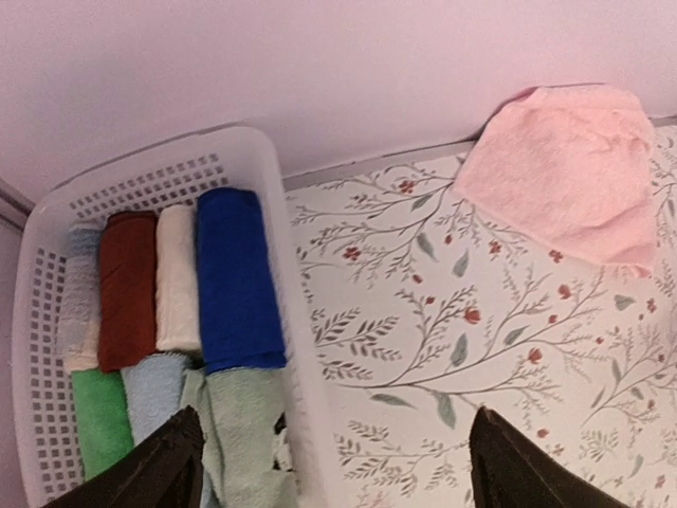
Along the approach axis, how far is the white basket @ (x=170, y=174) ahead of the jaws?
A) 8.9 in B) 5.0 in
A
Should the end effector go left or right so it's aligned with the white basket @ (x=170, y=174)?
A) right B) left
B
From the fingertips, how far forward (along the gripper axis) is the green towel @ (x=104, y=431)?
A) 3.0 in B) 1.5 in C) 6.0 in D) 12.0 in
A
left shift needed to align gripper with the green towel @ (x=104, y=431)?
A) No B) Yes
B
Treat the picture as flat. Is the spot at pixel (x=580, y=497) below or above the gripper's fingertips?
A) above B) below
B
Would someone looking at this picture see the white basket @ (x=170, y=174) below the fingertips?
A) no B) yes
A
